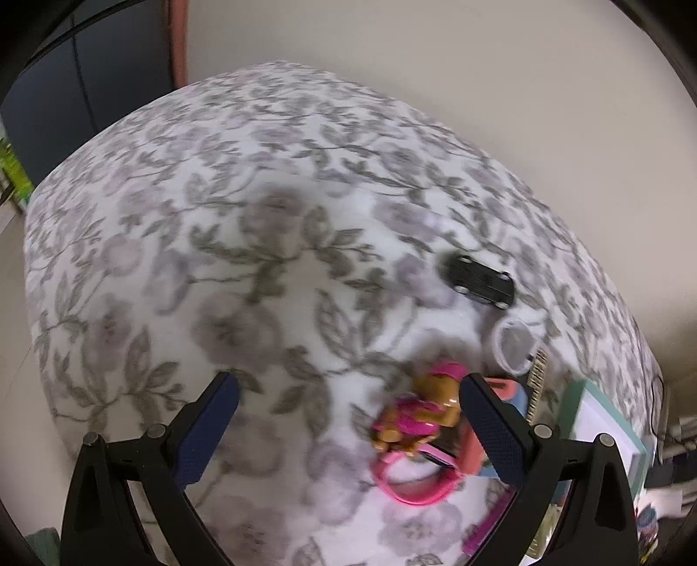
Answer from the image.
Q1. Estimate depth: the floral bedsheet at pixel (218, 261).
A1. 8.0 inches or so.

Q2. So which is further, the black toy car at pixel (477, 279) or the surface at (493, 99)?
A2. The surface at (493, 99).

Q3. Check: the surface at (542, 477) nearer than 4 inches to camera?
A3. Yep.

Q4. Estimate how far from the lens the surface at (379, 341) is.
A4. Looks like 7.8 inches.

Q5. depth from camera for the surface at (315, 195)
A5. The surface at (315, 195) sits about 9.8 inches away.

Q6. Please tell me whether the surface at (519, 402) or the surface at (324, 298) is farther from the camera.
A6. The surface at (324, 298) lies farther out.

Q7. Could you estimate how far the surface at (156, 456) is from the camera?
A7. About 2.0 inches.

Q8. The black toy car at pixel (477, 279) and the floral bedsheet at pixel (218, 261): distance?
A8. ~8.8 inches

